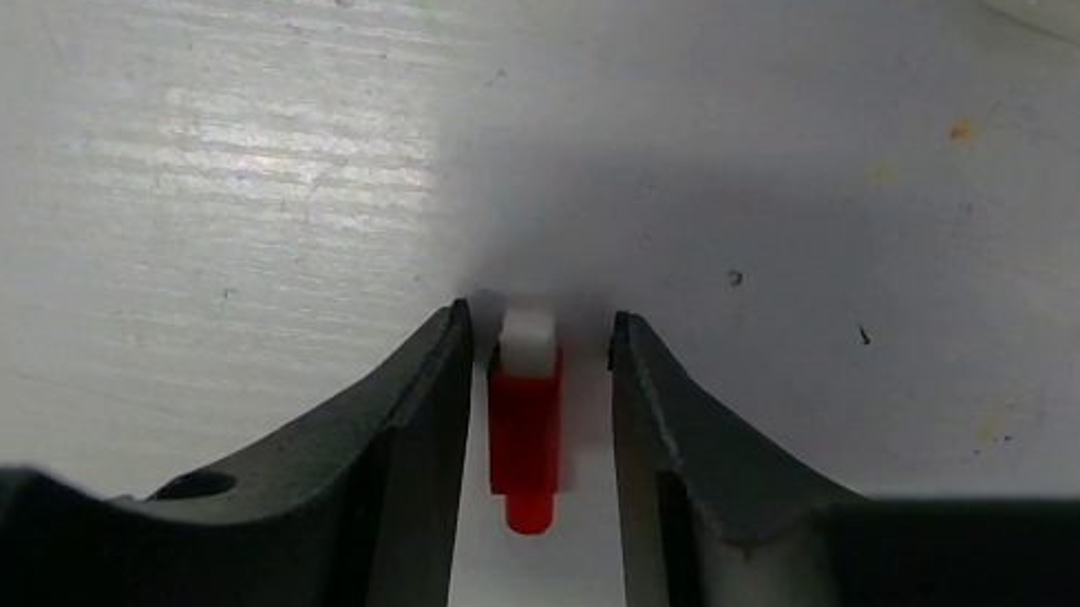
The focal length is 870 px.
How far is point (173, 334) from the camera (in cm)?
15.5
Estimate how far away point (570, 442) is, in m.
0.161
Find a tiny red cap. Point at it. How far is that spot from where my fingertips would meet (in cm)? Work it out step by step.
Where the fingertips would meet: at (543, 329), depth ≈ 14.9 cm
Tiny red cap: at (524, 431), depth ≈ 14.7 cm
Ahead = object depth - fingertip depth = 14.7 - 14.9 = -0.2 cm
Right of the fingertips ≈ -0.3 cm
Down from the fingertips ≈ 1.7 cm
Distance = sqrt(ahead^2 + right^2 + down^2) = sqrt((-0.2)^2 + (-0.3)^2 + 1.7^2) = 1.7 cm
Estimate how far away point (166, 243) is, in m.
0.149
